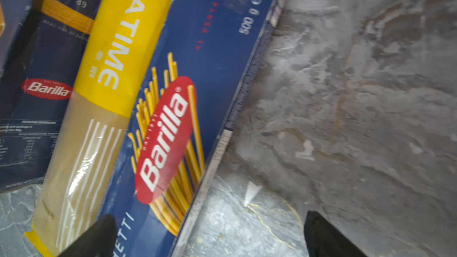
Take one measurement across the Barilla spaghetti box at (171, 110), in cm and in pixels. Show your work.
True size ≈ 7.1 cm
Edge pixels: (138, 98), (232, 132)
Size in pixels = √((232 - 138)² + (132 - 98)²) = 100 px
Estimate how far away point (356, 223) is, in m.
0.12
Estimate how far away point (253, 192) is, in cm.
14.5
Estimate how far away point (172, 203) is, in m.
0.12
